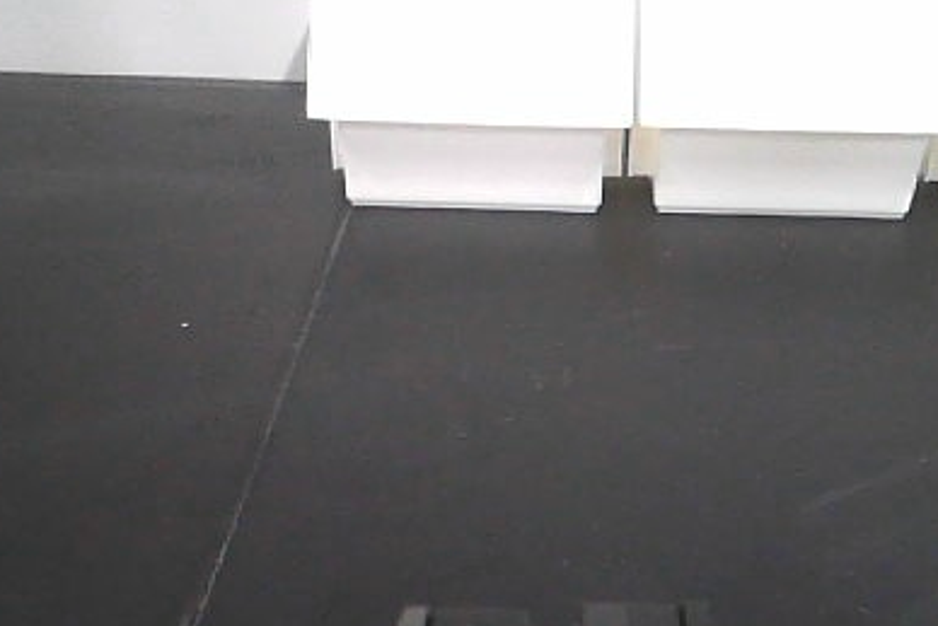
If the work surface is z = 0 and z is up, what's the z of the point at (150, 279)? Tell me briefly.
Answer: It's 0 centimeters up.
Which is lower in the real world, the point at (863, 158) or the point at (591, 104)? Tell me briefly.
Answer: The point at (863, 158) is lower.
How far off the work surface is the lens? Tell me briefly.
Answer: It's 24 centimeters up.
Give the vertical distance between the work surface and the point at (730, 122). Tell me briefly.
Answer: Its height is 5 centimeters.
